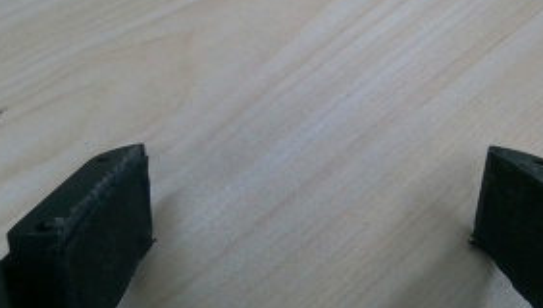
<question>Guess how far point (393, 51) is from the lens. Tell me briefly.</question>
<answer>13.0 centimetres from the camera.</answer>
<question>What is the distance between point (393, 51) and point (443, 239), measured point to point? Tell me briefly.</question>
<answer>6.0 centimetres</answer>
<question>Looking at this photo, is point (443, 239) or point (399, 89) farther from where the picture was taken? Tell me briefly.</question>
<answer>Point (399, 89), it's more distant.</answer>
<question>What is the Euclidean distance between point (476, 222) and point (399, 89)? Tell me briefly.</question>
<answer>Looks like 4.4 centimetres.</answer>
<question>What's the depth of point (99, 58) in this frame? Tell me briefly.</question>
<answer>That's 12.9 centimetres.</answer>
